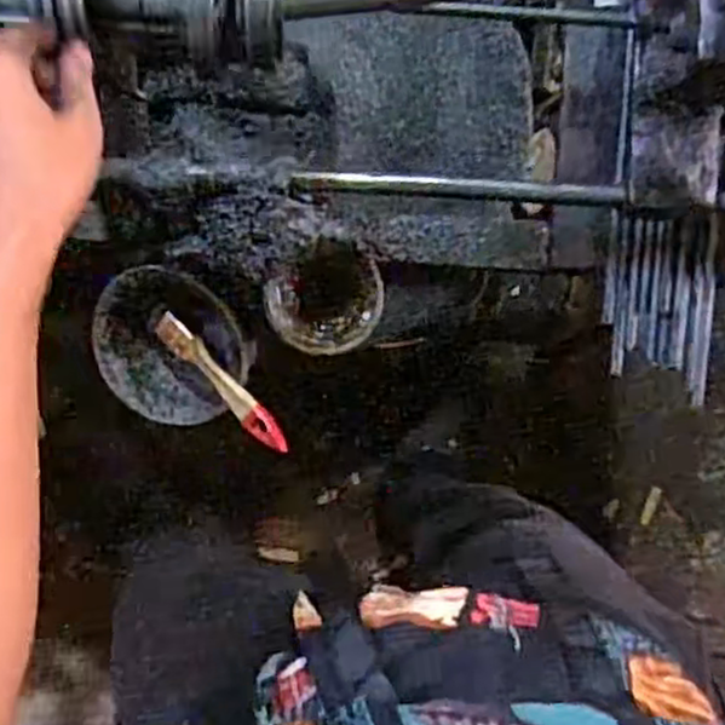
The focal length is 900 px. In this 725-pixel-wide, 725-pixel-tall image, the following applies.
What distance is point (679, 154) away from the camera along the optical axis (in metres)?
0.573

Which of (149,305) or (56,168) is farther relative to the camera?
(149,305)

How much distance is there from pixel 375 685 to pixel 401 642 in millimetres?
55

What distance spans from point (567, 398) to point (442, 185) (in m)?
0.201

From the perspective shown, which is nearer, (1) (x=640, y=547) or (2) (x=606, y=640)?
(2) (x=606, y=640)

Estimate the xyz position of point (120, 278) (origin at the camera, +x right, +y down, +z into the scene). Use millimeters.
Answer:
(-184, -64, 678)

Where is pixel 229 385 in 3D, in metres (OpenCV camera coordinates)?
(-0.100, 0.017, 0.673)

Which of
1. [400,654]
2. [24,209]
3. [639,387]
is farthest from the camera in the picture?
[639,387]

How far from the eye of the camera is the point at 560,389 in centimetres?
70.4

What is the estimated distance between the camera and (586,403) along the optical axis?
2.291ft

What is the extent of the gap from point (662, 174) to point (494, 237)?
0.467 feet

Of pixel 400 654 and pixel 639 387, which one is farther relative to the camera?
pixel 639 387

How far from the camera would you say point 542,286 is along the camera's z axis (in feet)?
2.256

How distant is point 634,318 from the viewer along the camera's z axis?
675mm

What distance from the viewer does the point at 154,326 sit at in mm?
701

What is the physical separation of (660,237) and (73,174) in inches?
16.81

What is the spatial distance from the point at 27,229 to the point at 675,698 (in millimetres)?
401

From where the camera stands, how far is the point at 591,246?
66.5 centimetres

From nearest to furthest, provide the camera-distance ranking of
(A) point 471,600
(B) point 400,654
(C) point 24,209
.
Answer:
(C) point 24,209, (B) point 400,654, (A) point 471,600

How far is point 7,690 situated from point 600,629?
12.85 inches

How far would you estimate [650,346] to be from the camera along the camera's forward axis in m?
0.677

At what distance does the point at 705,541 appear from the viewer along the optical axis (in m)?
0.678

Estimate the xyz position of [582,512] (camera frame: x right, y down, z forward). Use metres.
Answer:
(0.171, 0.116, 0.712)
